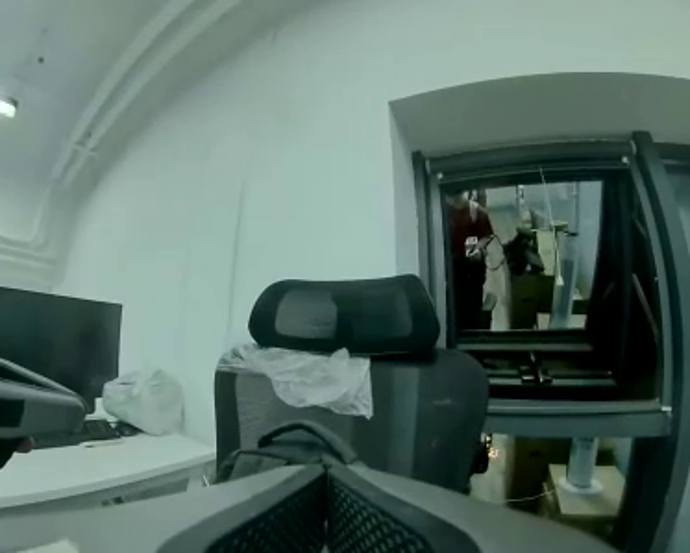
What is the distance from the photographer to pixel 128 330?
53.62 inches

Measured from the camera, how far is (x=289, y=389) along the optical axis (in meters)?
0.521

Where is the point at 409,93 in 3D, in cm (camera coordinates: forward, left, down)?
(87.8, -21.5, -61.4)

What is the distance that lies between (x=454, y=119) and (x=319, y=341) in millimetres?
901

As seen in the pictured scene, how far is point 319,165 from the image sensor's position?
96.6cm

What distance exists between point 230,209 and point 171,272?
46.3cm

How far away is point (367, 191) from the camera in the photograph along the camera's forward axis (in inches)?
33.48

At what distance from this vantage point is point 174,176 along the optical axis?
1513mm

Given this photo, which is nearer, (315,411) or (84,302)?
(315,411)

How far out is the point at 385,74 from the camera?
3.134ft

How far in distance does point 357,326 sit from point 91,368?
3.749 feet

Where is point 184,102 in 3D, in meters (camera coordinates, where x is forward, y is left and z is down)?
(1.844, 1.177, -1.367)

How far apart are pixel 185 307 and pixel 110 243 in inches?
58.29

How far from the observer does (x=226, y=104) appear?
1.455 m

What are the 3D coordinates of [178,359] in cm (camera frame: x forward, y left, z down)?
(106.0, 72.4, 34.0)

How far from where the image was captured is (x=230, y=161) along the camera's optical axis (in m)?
1.239

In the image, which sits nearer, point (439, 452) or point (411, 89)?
point (439, 452)

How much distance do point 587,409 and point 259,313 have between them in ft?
3.252

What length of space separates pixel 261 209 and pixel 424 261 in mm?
624

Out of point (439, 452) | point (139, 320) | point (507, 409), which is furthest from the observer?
point (139, 320)

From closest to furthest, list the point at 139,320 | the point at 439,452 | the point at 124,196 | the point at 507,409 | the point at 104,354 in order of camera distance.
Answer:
the point at 439,452
the point at 507,409
the point at 104,354
the point at 139,320
the point at 124,196

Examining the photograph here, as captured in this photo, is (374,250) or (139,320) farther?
(139,320)

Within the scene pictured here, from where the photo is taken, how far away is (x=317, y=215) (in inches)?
35.87
